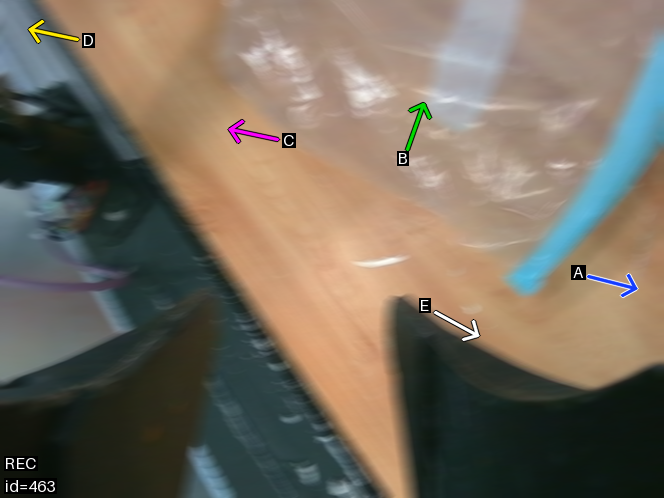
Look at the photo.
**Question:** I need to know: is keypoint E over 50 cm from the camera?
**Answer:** No

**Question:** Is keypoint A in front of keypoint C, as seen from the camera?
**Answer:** Yes

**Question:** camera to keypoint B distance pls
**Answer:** 31.6 cm

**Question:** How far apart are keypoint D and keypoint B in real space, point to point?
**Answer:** 50.4 cm

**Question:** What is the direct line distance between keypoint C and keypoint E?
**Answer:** 26.4 cm

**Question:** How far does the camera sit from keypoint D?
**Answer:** 52.1 cm

